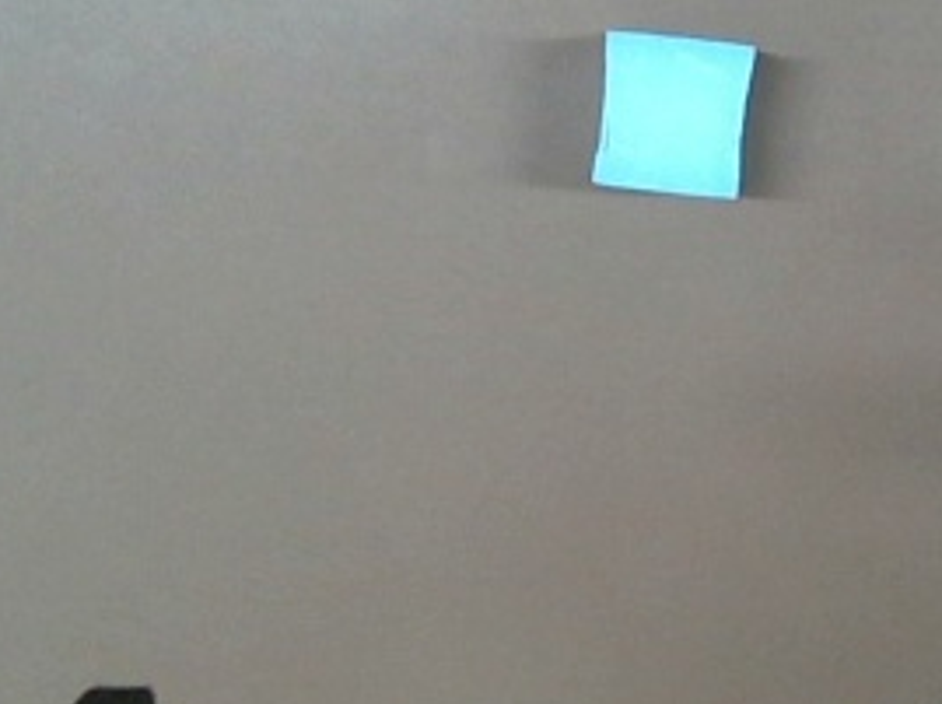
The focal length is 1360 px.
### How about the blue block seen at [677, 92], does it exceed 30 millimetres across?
Yep

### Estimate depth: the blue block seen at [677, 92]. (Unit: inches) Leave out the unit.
22.1

